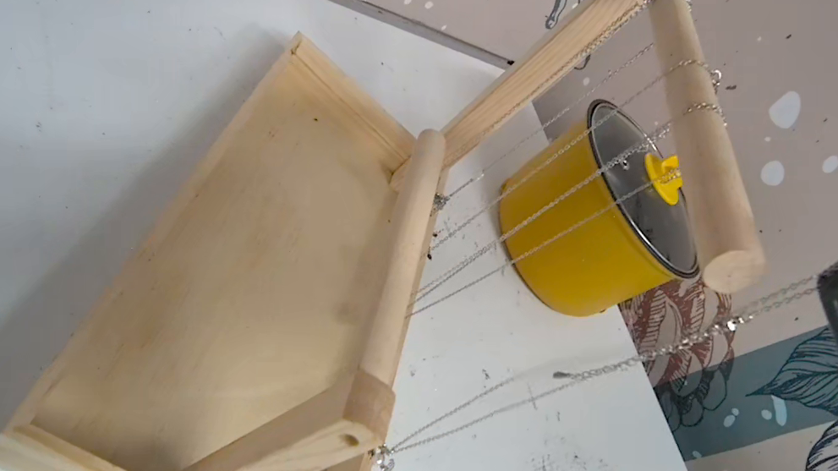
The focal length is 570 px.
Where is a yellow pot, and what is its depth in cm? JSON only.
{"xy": [575, 235], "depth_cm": 48.8}
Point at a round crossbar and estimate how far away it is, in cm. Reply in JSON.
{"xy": [701, 112], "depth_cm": 20.9}
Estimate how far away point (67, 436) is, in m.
0.24
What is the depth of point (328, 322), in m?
0.36
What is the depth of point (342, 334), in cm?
36.8
